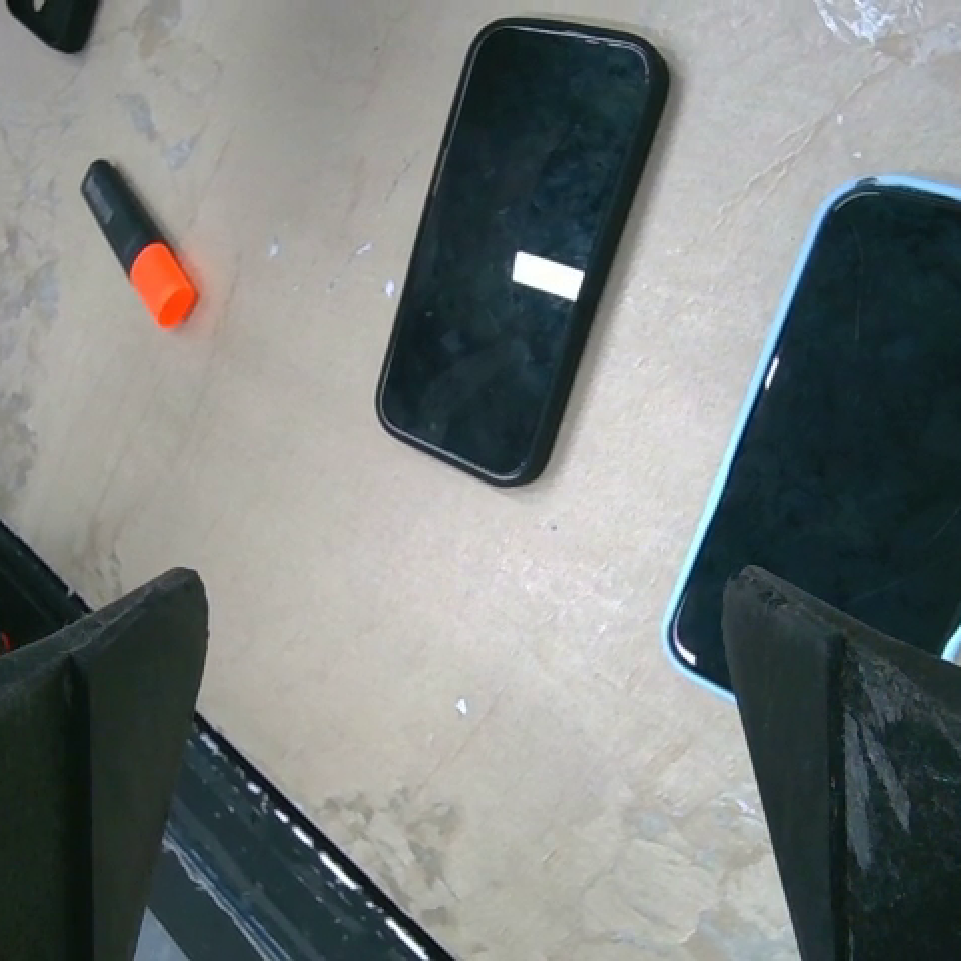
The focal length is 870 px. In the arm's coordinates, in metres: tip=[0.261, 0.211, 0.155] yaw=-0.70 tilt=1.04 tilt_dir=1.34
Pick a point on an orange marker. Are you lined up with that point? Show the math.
Orange marker: at (161, 281)
Spot straight below the gripper: (741, 541)
Gap right in the image ≈ -0.271 m
Gap up in the image ≈ 0.110 m
Image right, in the arm's axes = (cos(yaw), sin(yaw)) = (cos(-0.70), sin(-0.70)) = (0.765, -0.644)
Image up, in the arm's axes = (-sin(yaw), cos(yaw)) = (0.644, 0.765)
Move = gap right × image right + gap up × image up = -0.271 × (0.765, -0.644) + 0.110 × (0.644, 0.765) = (-0.136, 0.259) m
New position = tip + move = (0.261, 0.211) + (-0.136, 0.259) = (0.125, 0.470) m
Length of the move = √((-0.136)² + 0.259²) = 0.293 m
Lined up (within 0.02 m)? 0.293 ≥ 0.02, so no
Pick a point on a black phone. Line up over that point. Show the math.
Black phone: at (561, 85)
Spot straight below the gripper: (741, 541)
Gap right in the image ≈ -0.058 m
Gap up in the image ≈ 0.147 m
Image right, in the arm's axes = (cos(yaw), sin(yaw)) = (cos(-0.70), sin(-0.70)) = (0.765, -0.644)
Image up, in the arm's axes = (-sin(yaw), cos(yaw)) = (0.644, 0.765)
Move = gap right × image right + gap up × image up = -0.058 × (0.765, -0.644) + 0.147 × (0.644, 0.765) = (0.050, 0.150) m
New position = tip + move = (0.261, 0.211) + (0.050, 0.150) = (0.311, 0.361) m
Length of the move = √(0.050² + 0.150²) = 0.158 m
Already lined up (within 0.02 m)? 0.158 ≥ 0.02, so no
